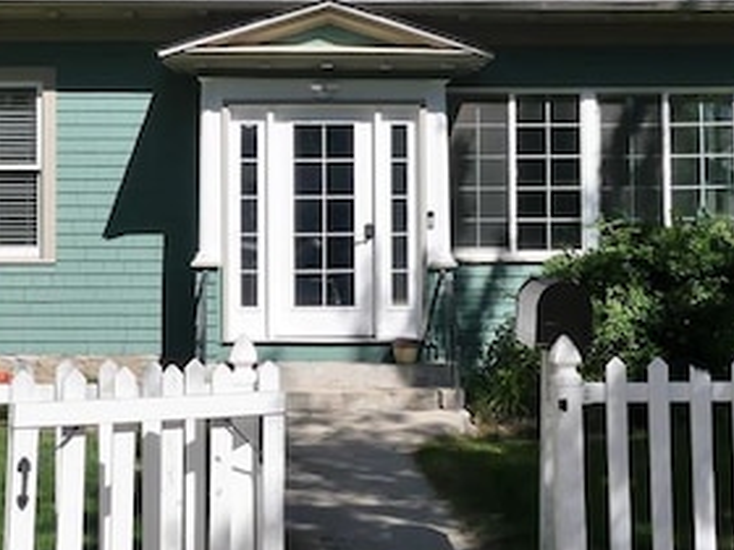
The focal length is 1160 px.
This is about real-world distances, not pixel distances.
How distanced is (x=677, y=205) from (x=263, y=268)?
4319 mm

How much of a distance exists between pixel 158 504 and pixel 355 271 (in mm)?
6312

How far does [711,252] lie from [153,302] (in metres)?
5.24

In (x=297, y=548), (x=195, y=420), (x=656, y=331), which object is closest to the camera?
(x=195, y=420)

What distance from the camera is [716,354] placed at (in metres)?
9.62

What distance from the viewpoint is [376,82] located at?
1078 centimetres

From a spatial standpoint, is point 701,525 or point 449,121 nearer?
point 701,525

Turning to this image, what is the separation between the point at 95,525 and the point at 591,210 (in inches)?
272

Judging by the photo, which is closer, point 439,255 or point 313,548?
point 313,548

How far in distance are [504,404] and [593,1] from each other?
405 cm

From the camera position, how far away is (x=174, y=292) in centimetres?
1150

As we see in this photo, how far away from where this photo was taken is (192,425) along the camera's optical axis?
4.86 meters

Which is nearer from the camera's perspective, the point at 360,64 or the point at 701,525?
the point at 701,525

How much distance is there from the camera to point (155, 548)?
15.6 ft

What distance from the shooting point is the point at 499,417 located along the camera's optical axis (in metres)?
9.70

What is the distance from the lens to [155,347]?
1147cm

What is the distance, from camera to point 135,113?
11289 millimetres

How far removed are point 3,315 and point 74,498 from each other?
282 inches

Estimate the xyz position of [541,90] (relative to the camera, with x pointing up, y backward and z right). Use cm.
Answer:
(187, -1169, 174)

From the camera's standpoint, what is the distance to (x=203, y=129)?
35.3 ft

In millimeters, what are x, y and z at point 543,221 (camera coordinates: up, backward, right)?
(559, -11883, 1776)

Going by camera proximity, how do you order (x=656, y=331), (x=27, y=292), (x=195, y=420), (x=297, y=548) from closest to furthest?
(x=195, y=420), (x=297, y=548), (x=656, y=331), (x=27, y=292)

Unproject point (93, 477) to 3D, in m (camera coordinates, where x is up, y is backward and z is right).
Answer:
(-1.23, -7.06, -1.68)
